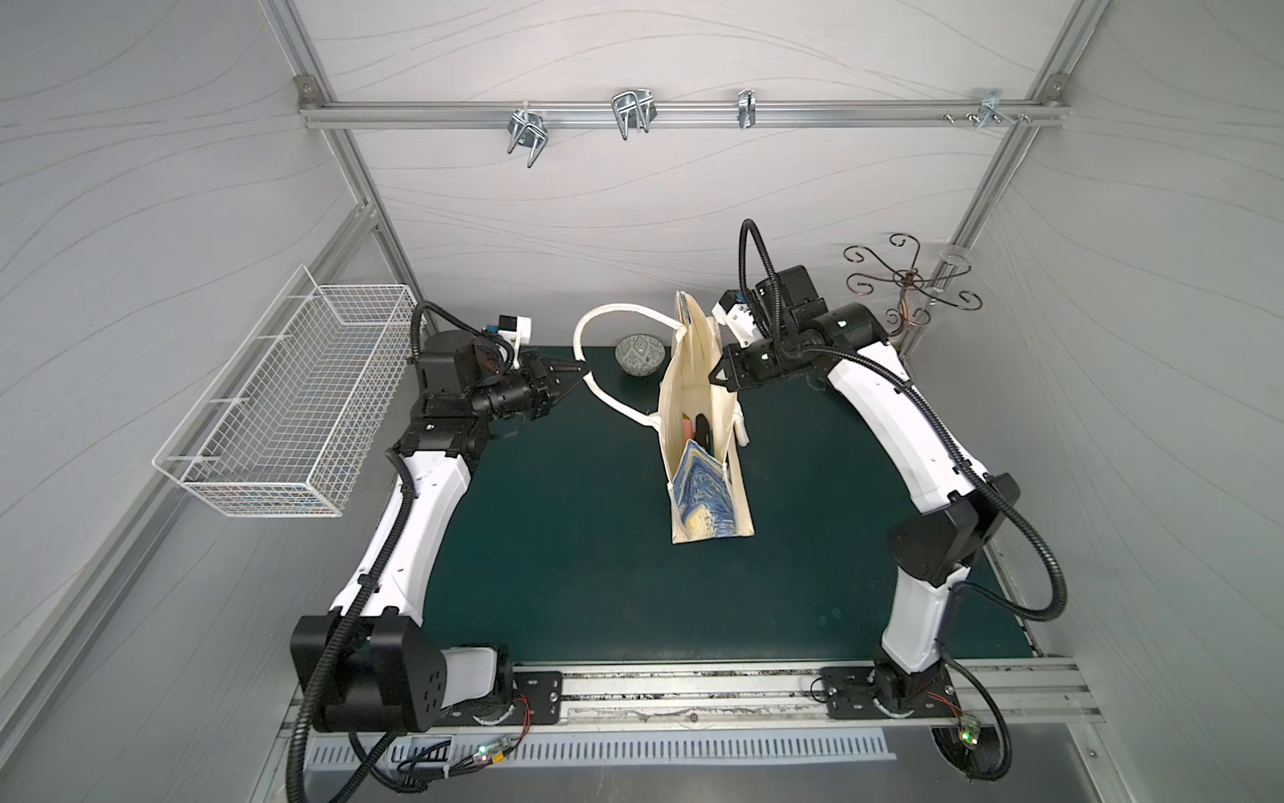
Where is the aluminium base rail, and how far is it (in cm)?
(1014, 690), 77.2 cm
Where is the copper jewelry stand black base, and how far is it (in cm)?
(912, 278), 91.2 cm
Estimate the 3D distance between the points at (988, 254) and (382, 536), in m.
1.11
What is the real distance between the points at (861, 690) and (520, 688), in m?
0.53
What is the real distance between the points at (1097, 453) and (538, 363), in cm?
83.8
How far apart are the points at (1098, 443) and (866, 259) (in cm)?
47.2
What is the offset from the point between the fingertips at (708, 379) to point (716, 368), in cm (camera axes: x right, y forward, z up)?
0.9, -3.1, 1.7
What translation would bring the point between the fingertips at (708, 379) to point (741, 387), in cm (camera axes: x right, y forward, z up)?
3.4, -10.6, -1.4
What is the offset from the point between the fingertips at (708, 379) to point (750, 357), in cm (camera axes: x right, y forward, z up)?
4.7, -11.0, 2.8
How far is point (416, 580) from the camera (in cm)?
44.5
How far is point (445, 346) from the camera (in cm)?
58.1
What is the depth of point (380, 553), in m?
0.44
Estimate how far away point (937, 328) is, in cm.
103.8
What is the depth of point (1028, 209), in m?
0.88
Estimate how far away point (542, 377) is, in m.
0.64
